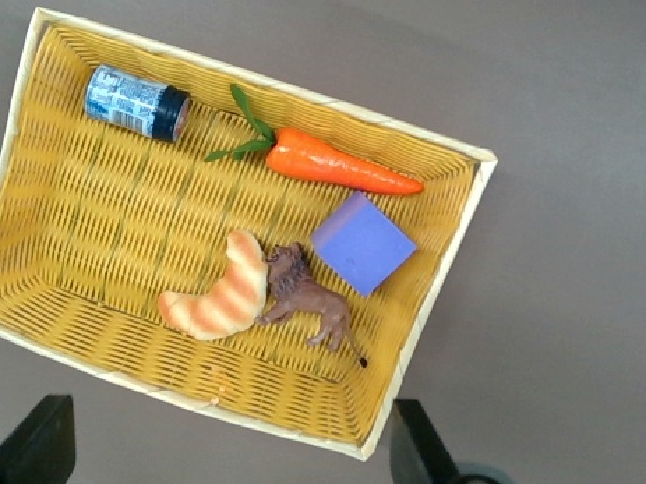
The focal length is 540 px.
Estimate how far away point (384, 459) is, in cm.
55.2
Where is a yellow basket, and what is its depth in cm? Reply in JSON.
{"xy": [105, 215], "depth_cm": 51.6}
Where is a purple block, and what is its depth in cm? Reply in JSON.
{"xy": [359, 240], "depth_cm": 44.8}
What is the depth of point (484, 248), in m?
0.51
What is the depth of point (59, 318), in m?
0.51
